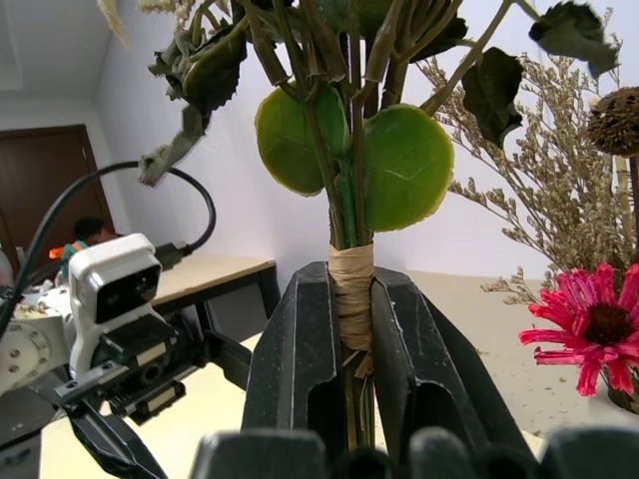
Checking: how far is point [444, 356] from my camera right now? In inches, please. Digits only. 2.5
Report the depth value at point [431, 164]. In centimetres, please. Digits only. 8.8
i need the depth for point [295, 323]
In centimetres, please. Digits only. 6.9
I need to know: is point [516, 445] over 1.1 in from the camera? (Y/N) Y
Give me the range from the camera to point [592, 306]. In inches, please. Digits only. 6.7
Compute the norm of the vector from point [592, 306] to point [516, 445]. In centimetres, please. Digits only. 14.8
